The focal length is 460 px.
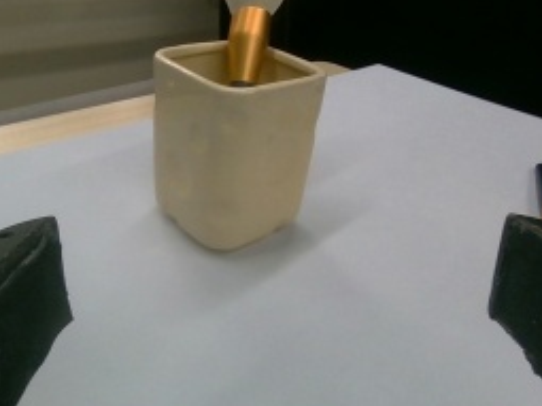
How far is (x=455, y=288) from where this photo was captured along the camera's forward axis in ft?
0.97

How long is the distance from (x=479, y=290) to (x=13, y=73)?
1.47 metres

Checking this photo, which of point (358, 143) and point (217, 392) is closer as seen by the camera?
point (217, 392)

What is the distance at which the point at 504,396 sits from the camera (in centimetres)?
23.2

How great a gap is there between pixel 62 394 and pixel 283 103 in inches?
6.97

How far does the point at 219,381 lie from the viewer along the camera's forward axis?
0.21 meters

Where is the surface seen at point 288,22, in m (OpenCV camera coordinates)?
(0.051, -0.580, 1.490)

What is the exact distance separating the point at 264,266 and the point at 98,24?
1.48 metres

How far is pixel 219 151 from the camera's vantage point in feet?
0.80

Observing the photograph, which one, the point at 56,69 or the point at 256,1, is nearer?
the point at 256,1

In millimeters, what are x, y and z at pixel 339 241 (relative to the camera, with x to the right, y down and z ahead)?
(45, 26, 320)

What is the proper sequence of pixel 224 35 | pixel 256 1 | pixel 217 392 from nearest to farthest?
pixel 217 392, pixel 256 1, pixel 224 35

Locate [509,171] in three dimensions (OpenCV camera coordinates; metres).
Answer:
(0.219, -0.030, 0.448)

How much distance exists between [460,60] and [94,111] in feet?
2.76

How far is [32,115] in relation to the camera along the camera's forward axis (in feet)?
4.77

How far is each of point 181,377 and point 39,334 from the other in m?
0.14

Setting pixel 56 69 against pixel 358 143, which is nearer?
pixel 358 143

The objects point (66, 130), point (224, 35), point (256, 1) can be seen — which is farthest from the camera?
point (224, 35)

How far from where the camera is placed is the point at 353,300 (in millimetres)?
272

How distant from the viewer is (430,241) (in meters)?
0.34

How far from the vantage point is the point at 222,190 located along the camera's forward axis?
258 mm

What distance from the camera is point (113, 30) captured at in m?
1.54

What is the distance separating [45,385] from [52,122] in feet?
1.10
